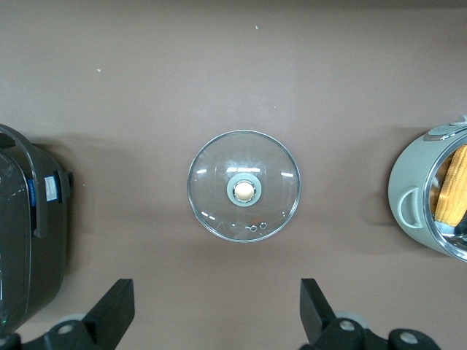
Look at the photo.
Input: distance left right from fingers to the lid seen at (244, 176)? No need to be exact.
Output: That's 3 cm to the right.
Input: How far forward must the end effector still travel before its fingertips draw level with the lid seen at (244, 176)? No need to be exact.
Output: 41 cm forward.
